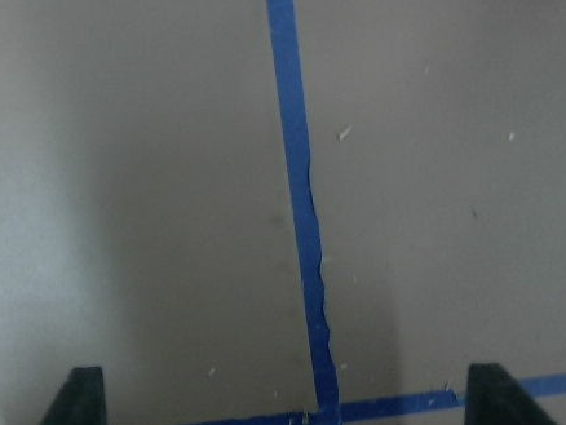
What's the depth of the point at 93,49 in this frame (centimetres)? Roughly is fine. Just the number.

23

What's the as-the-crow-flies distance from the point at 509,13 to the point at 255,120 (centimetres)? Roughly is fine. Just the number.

10

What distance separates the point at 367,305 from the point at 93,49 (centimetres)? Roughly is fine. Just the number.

15

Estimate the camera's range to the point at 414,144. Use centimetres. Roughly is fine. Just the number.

24

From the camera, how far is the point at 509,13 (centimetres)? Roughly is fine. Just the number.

23

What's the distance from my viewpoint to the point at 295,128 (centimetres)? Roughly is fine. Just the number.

24

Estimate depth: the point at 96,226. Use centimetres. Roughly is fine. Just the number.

24

